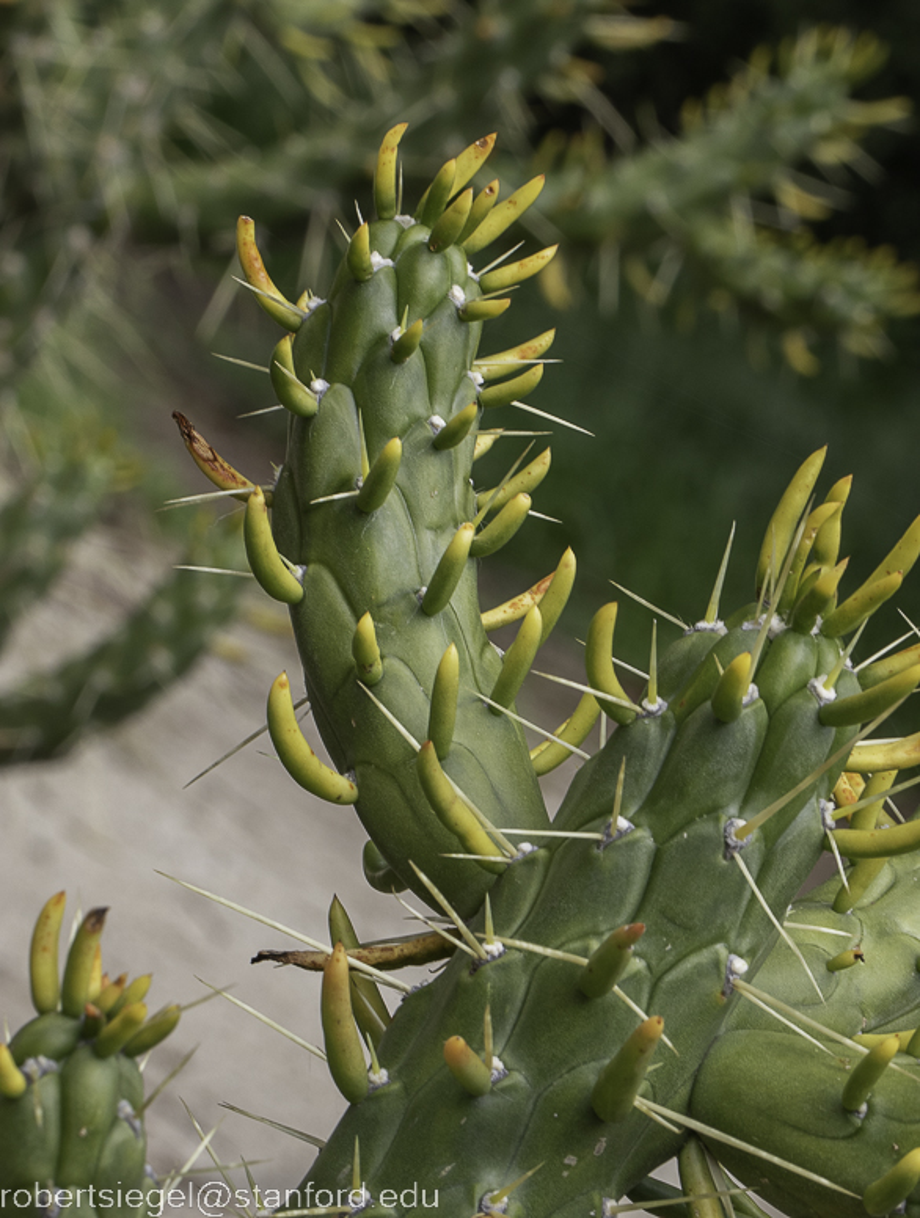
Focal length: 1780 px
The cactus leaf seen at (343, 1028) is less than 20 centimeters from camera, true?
no

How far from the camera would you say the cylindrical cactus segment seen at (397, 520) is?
37.6 centimeters

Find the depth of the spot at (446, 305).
38.0 centimeters

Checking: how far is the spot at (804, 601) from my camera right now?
33.9 centimeters

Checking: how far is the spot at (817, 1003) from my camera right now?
35.9 centimeters

